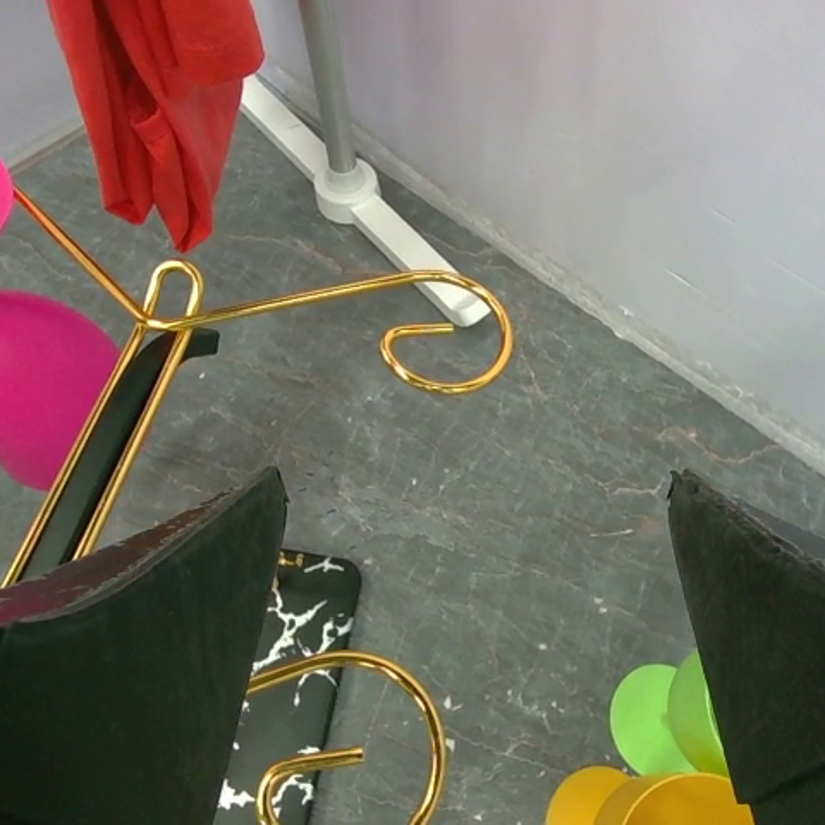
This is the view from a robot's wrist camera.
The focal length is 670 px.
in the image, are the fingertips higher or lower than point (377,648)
higher

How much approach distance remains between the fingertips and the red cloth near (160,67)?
22.9 cm

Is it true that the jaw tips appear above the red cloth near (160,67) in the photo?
no

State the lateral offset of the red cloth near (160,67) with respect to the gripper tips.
14.2 cm to the left

